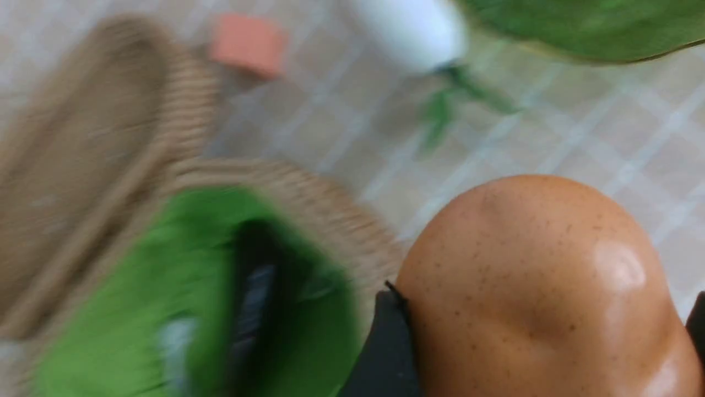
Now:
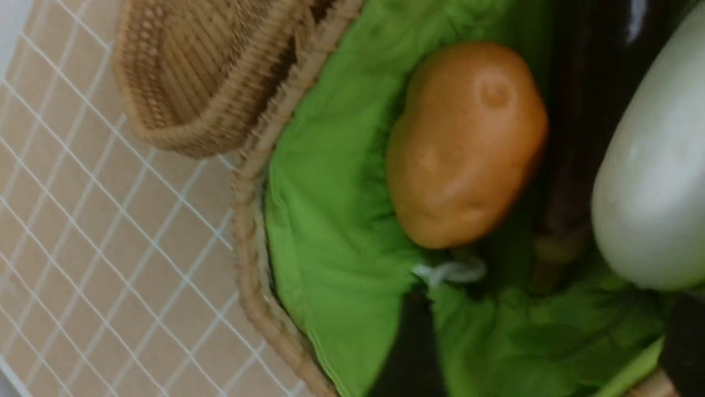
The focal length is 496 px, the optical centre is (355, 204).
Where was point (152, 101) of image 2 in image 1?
out of view
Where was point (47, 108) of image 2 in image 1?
out of view
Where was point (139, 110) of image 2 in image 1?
out of view
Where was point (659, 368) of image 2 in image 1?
on the gripper
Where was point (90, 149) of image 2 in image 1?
out of view
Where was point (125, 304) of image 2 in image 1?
out of view
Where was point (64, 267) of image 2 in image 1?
out of view
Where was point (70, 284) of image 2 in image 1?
out of view
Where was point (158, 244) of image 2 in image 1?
out of view
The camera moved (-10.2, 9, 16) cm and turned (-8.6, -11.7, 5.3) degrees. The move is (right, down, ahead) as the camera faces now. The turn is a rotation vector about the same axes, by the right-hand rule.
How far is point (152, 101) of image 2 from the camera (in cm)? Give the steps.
Match in image 1: out of view, so can't triangulate
Estimated depth ≈ 28.3 cm
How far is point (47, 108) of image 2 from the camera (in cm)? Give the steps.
Match in image 1: out of view, so can't triangulate
Estimated depth ≈ 41.6 cm
